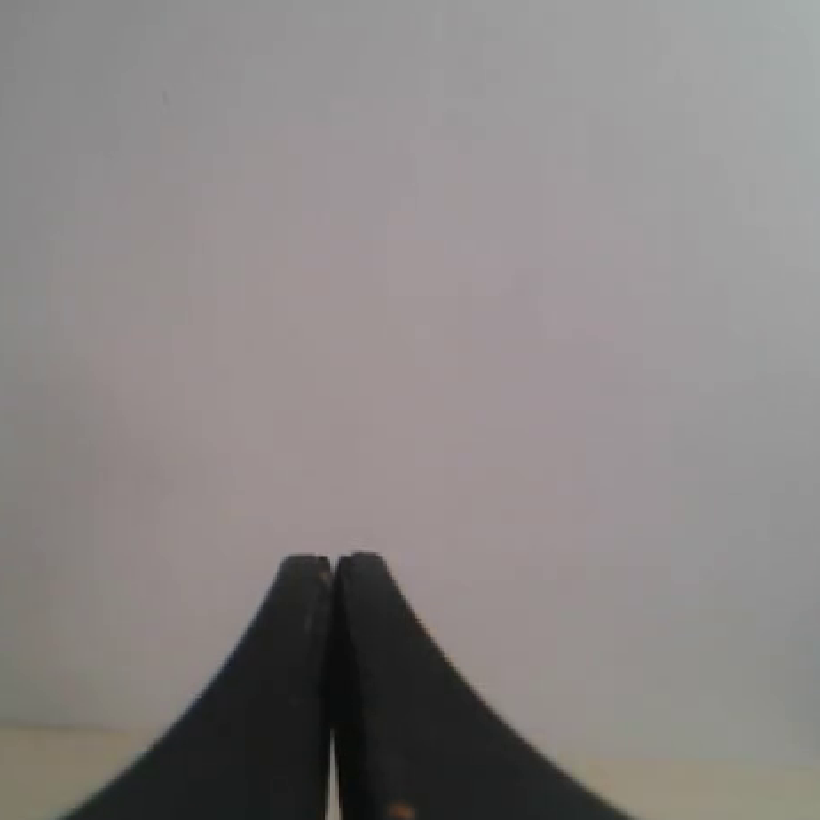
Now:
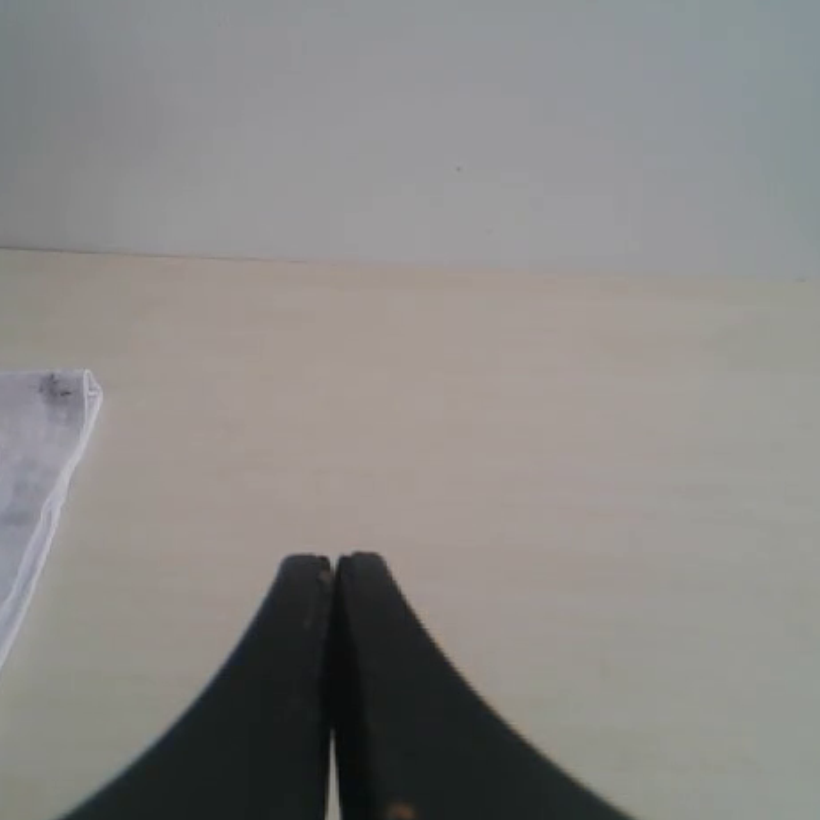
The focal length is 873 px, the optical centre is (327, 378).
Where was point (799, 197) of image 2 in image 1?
[770, 691]
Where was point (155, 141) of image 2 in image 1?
[186, 633]
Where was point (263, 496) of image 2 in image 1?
out of view
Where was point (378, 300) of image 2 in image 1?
hidden
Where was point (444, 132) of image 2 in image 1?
[441, 628]
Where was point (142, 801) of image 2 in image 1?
on the gripper
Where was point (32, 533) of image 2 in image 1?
out of view
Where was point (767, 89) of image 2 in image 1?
[720, 599]
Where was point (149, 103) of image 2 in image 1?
[185, 602]
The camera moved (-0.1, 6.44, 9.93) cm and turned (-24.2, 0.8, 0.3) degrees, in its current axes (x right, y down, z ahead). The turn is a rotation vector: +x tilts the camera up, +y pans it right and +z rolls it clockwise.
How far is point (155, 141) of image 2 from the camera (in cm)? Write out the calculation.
In image 1: (186, 633)
Lens distortion: small
Corrected for the turn = (186, 633) rotated by (24.2, -0.8, -0.3) degrees = (178, 257)
Parallax in y = 257 - 141 = 116 px
Pixels from centre = 257 - 378 = -121 px
Depth = (focal length * move down - pixels from centre * move ahead) / parallax = (873 * 6.44 - (-121) * 9.93) / 116 = (5622.12 - (-1201.53)) / 116 = 6823.65 / 116 = 58.8 cm
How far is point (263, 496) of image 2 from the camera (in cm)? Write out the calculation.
In image 1: out of view, so can't triangulate
Depth ~ 42.5 cm
